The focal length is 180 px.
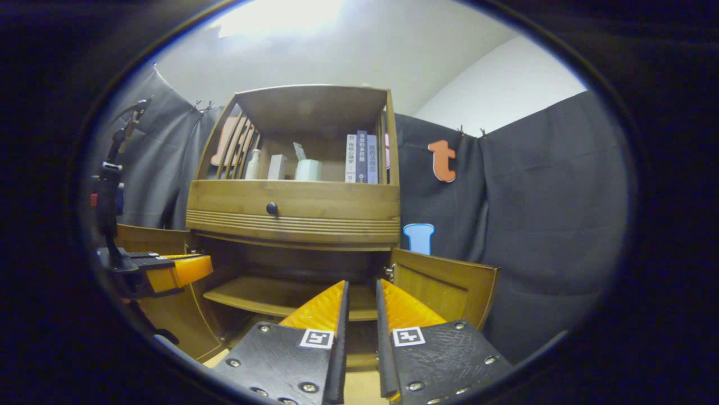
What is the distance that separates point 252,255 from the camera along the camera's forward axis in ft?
2.232

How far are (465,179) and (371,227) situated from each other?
0.803 metres

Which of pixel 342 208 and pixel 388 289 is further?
pixel 342 208

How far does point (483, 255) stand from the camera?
76.4cm

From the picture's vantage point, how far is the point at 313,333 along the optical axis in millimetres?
64

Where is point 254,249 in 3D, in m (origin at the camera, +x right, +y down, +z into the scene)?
(-0.473, 0.216, 0.687)

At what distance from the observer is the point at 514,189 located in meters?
0.653

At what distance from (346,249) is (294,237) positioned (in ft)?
0.375

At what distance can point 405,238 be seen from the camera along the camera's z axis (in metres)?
0.798

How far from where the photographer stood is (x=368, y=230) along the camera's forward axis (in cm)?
37.3

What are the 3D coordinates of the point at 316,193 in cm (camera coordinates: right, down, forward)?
(-9.4, -3.1, 37.9)

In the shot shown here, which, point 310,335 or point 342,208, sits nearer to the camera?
point 310,335

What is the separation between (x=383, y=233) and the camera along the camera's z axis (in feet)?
1.230

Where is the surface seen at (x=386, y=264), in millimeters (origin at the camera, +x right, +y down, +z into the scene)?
(65, 165, 431)

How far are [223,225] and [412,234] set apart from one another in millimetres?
721

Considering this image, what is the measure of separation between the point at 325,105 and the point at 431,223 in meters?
0.752

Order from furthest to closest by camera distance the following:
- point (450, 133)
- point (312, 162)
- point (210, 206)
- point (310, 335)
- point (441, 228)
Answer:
point (450, 133), point (441, 228), point (312, 162), point (210, 206), point (310, 335)

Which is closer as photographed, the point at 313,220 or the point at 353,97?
the point at 313,220

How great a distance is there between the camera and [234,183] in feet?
1.173

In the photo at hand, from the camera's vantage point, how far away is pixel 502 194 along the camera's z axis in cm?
73.2

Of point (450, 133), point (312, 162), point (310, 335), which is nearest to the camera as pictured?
point (310, 335)

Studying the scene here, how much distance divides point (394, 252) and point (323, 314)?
0.986ft

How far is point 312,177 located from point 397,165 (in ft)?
0.862
